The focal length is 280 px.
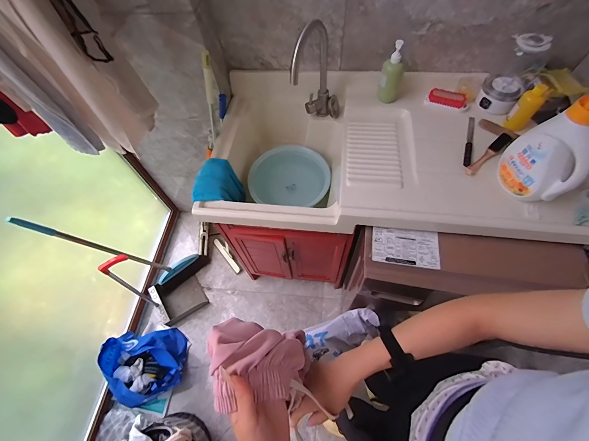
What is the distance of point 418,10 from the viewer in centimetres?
82.8

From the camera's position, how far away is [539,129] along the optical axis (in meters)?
0.669

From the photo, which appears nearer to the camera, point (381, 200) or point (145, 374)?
point (381, 200)

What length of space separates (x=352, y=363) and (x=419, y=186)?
571 mm

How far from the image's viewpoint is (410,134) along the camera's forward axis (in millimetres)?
918

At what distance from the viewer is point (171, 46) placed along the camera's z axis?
90.9 centimetres

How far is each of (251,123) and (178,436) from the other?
1.244 m

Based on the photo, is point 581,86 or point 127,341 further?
point 127,341

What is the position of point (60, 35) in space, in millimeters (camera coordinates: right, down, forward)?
(-495, -390, 582)

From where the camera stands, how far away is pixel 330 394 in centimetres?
46.1

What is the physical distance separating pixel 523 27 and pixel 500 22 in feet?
0.257

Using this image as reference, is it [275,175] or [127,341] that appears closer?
[275,175]

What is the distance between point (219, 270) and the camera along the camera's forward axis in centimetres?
170.5

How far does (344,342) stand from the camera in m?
0.896

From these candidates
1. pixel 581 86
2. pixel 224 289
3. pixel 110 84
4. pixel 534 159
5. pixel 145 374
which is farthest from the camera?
pixel 224 289

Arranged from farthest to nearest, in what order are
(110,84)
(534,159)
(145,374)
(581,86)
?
(145,374) > (581,86) > (110,84) > (534,159)

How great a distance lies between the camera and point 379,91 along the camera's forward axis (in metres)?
0.982

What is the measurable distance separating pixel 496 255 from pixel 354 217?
16.13 inches

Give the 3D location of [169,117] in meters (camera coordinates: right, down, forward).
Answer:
(-0.526, -0.435, 1.159)

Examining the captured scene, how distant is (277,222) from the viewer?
2.901ft

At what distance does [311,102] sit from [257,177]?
0.353 metres

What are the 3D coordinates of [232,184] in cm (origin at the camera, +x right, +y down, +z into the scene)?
(-22.0, -12.9, 98.6)

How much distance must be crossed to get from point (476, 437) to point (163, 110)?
130.2 centimetres
